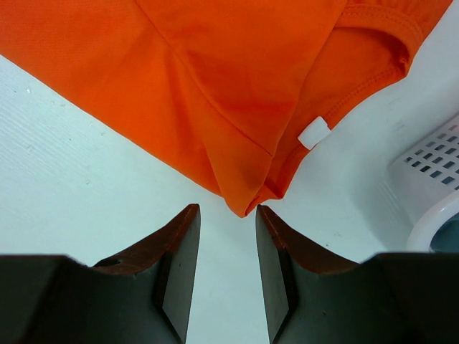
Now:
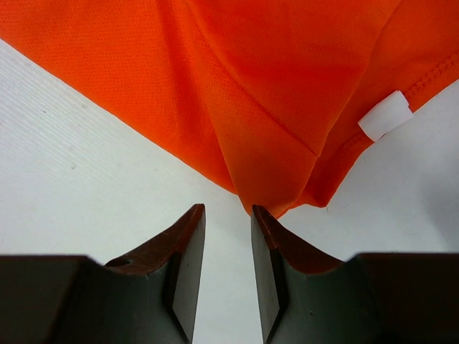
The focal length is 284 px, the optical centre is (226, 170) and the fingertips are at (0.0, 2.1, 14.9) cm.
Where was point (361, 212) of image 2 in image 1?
[307, 202]
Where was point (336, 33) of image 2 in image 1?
[277, 82]
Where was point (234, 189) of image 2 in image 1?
[218, 191]
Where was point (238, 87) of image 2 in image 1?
[220, 116]
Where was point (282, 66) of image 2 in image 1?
[246, 103]
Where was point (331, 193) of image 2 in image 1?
[285, 189]
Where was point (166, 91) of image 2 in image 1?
[169, 121]
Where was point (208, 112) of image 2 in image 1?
[199, 134]
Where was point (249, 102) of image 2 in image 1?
[228, 125]
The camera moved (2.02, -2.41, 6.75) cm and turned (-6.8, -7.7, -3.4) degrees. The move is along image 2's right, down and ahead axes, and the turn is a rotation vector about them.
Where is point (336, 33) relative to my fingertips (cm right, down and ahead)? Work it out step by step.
Match in image 1: (277, 82)
Lens distortion: small, but the shift is too small to rely on once the turn is undone
Depth ≈ 13.0 cm
Right of the camera = (x − centre x) × depth / focal length = (336 − 226) × 13.0 / 284 = 5.0 cm
Down from the camera = (y − centre y) × depth / focal length = (33 − 170) × 13.0 / 284 = -6.3 cm
Offset = (right, down, depth) − fingertips = (5.0, -6.3, 13.0) − (0.0, 2.1, 14.9) = (5.0, -8.4, -1.9) cm
Would closing now pinch that exact spot? no
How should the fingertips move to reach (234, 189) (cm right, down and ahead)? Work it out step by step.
Match in image 1: (218, 191)
Lens distortion: small
Without the rotation = (218, 191) rotated by (6.8, 7.7, 3.4) degrees = (256, 158)
Disparity in y = 158 − 189 = -31 px
Pixels from centre = 158 − 170 = -12 px
Depth = (focal length × move down − pixels from centre × move ahead) / disparity = (284 × (-2.41) − (-12) × 6.75) / (-31) = (-684.44 − (-81)) / (-31) = -603.44 / (-31) = 19.5 cm
Right of the camera = (x − centre x) × depth / focal length = (234 − 226) × 19.5 / 284 = 0.5 cm
Down from the camera = (y − centre y) × depth / focal length = (189 − 170) × 19.5 / 284 = 1.3 cm
Offset = (right, down, depth) − fingertips = (0.5, 1.3, 19.5) − (0.0, 2.1, 14.9) = (0.5, -0.8, 4.6) cm
Would closing now pinch that exact spot? no
